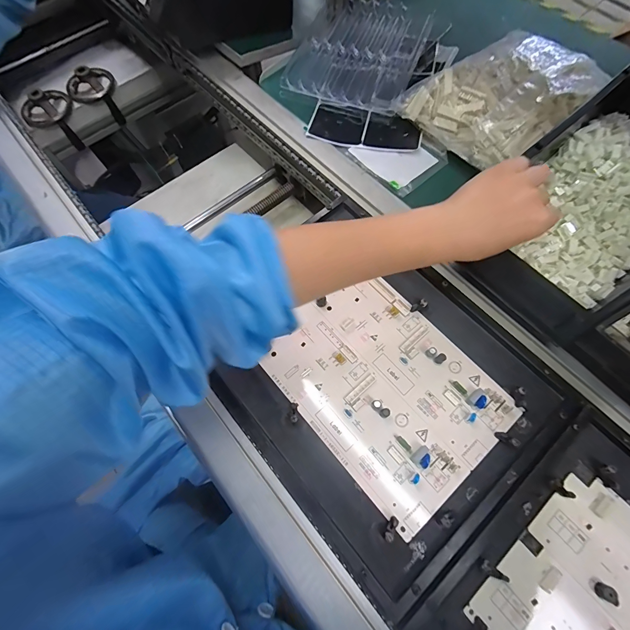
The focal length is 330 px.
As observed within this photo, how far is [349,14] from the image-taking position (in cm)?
50.8

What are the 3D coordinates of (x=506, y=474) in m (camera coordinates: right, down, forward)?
(0.177, 0.148, 0.303)

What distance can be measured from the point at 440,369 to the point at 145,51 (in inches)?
35.55

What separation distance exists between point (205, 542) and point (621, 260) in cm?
53.1

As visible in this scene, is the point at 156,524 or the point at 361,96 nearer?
the point at 156,524

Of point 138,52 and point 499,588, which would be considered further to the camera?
point 138,52

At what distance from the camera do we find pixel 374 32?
48.9 centimetres

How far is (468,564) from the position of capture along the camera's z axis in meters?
0.278

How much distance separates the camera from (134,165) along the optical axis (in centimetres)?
89.3

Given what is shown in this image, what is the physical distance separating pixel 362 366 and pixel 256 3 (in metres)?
0.580

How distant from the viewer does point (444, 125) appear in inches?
16.64

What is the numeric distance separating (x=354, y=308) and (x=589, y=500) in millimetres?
283

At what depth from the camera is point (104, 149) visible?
31.37 inches

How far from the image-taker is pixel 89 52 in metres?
0.733

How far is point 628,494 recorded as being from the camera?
0.301 m

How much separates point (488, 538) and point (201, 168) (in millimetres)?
675

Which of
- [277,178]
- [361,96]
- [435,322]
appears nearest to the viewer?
[435,322]

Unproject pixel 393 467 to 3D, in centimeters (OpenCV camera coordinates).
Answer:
(7.6, 14.7, 31.5)

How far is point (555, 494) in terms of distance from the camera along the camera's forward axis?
0.999 ft

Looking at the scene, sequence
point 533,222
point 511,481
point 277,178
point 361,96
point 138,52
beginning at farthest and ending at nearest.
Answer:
point 138,52 → point 277,178 → point 361,96 → point 511,481 → point 533,222

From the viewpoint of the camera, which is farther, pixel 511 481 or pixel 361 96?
pixel 361 96

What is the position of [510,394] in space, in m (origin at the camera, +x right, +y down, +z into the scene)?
(0.202, 0.082, 0.338)

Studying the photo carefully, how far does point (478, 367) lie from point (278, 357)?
0.214 metres
